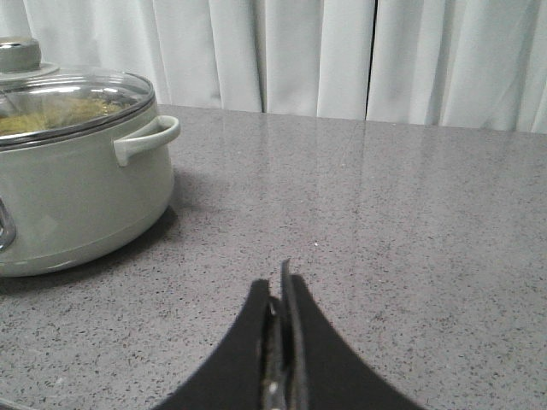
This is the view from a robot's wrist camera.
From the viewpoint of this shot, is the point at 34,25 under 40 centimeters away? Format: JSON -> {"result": false}
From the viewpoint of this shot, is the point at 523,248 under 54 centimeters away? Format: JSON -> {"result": true}
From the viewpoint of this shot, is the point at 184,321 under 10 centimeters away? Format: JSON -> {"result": false}
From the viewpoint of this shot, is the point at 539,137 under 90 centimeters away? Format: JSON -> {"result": true}
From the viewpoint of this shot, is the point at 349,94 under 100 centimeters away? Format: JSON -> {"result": true}
